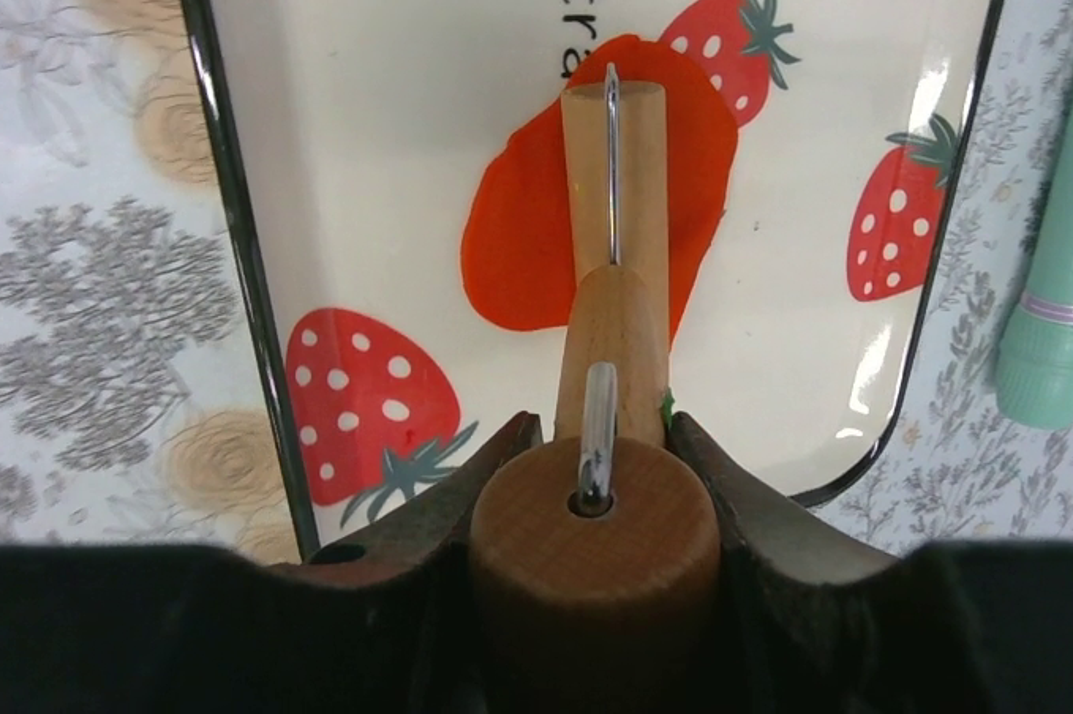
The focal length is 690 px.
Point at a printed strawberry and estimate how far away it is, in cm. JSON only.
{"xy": [892, 239], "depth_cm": 29.5}
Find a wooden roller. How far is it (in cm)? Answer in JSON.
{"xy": [594, 586], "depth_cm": 7.5}
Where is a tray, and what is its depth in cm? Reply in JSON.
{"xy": [394, 59], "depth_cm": 19.0}
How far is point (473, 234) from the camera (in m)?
0.220
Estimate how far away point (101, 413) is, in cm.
20.1
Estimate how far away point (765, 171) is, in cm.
25.6
